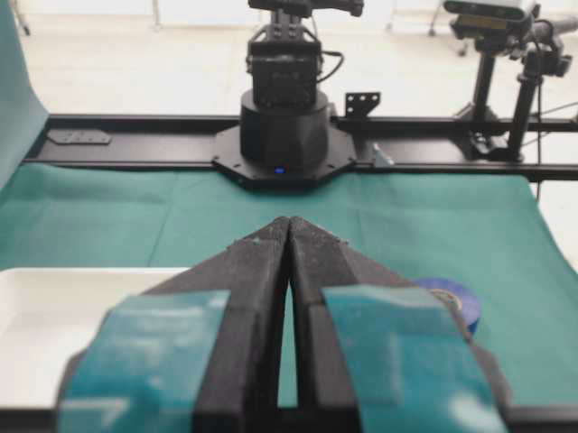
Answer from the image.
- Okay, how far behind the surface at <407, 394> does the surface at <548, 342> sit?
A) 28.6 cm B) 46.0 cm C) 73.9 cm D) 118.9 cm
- B
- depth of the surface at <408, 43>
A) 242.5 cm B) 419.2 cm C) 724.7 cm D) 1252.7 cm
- B
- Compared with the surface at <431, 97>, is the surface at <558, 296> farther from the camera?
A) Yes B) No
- B
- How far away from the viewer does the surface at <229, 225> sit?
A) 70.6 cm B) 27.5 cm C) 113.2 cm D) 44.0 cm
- A
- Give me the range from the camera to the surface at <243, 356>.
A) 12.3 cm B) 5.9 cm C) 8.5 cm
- C
